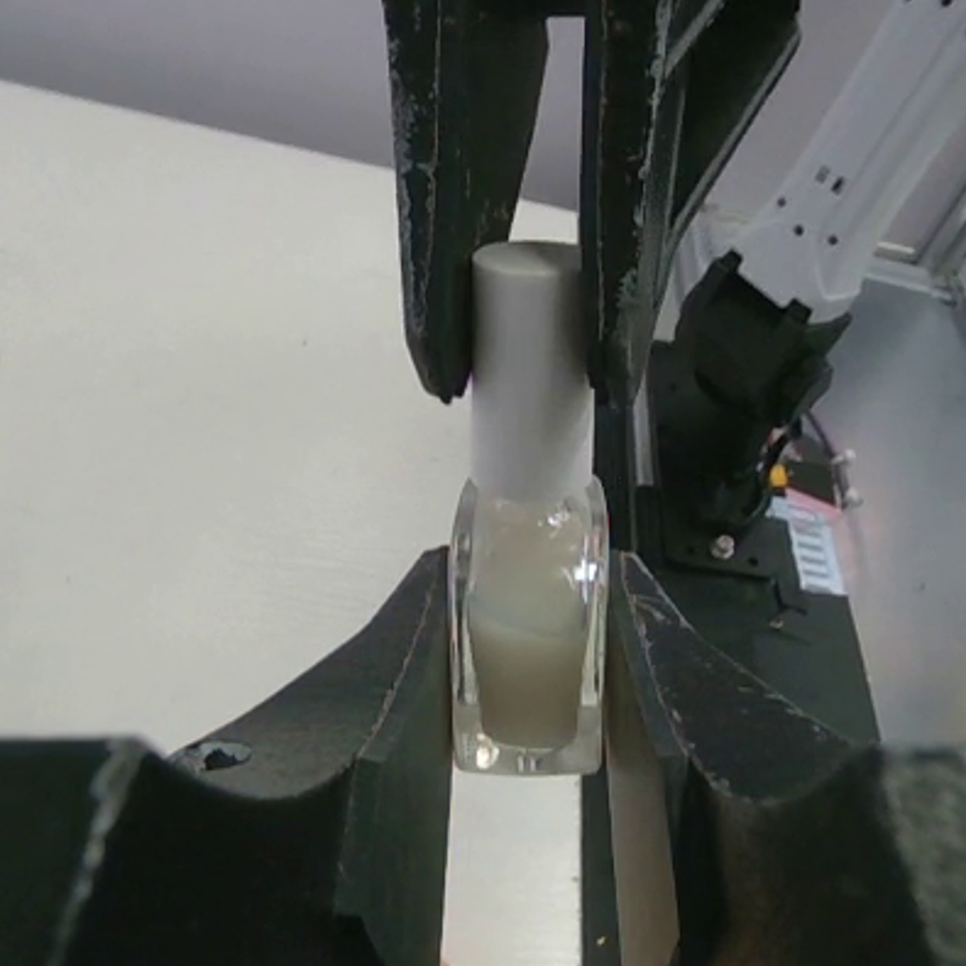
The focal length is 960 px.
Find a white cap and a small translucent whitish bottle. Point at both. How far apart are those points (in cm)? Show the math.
White cap: pixel (529, 360), depth ≈ 11.5 cm
Small translucent whitish bottle: pixel (529, 534), depth ≈ 12.3 cm
Offset across the image ≈ 2.1 cm
Depth offset = 12.3 - 11.5 = 0.8 cm
Total distance = √(offset across the image² + depth offset²) = √(2.1² + 0.8²) = 2.2 cm
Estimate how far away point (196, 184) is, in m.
0.689
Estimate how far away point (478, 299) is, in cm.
11.5
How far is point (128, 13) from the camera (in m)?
0.731
